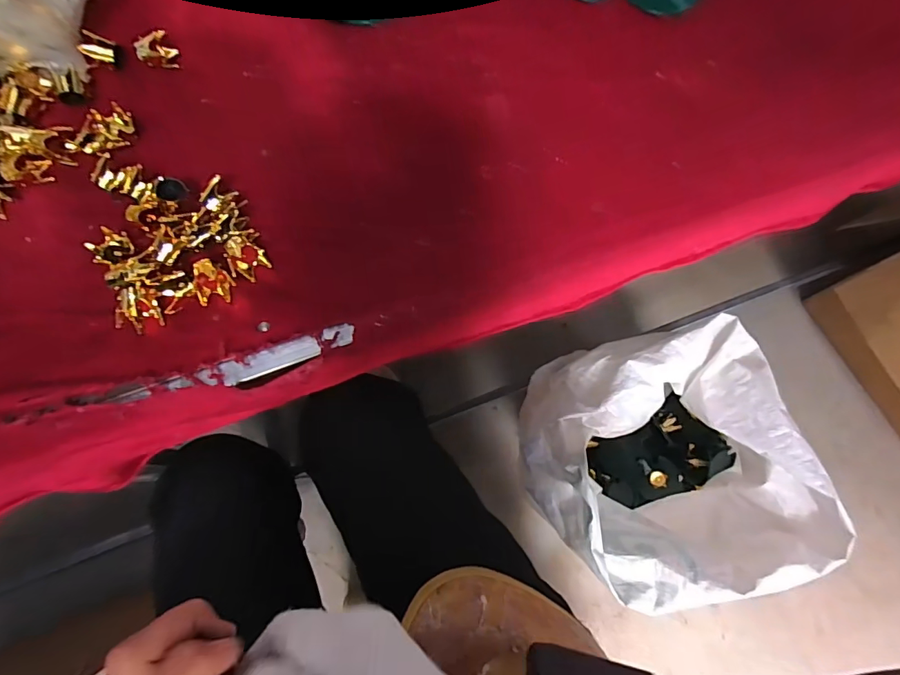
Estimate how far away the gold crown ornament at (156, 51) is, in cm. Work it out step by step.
Edges: (134, 51), (179, 51)
Actual size ≈ 4.0 cm
Size in the image = 179 - 134 = 45 px
Focal length ≈ 460 px
Depth = focal length * actual size / size in the image = 460 * 4.0 / 45 = 40.9 cm
